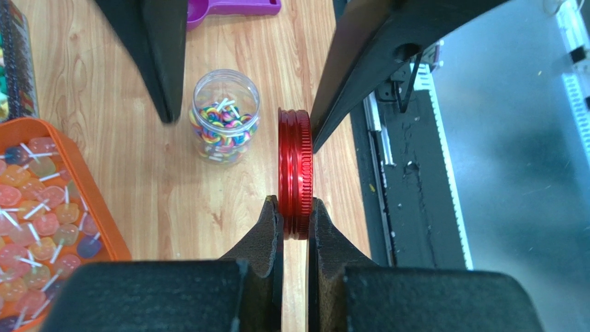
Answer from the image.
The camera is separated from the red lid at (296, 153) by 11.7 cm.
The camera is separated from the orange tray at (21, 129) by 30.3 cm.
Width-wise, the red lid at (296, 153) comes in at 1.3 cm.
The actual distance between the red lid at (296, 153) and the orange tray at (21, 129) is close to 34.0 cm.
